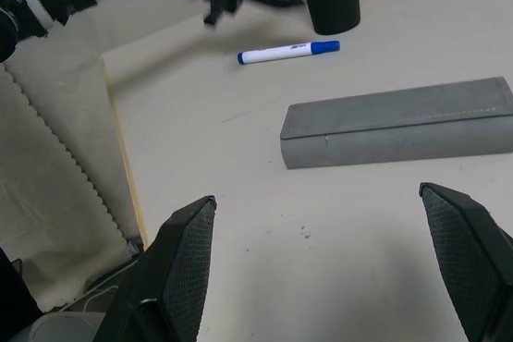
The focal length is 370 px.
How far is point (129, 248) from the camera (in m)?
1.124
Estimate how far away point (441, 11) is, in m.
0.407
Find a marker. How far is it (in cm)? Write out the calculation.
Pixel: (312, 48)
Endpoints: (237, 59), (339, 44)
Apparent size = sqrt((339 - 237)^2 + (59 - 44)^2) = 103 px
True size: about 11.6 cm
Depth = focal length * true size / apparent size = 370 * 11.6 / 103 = 41.7 cm
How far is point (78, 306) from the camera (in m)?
1.011
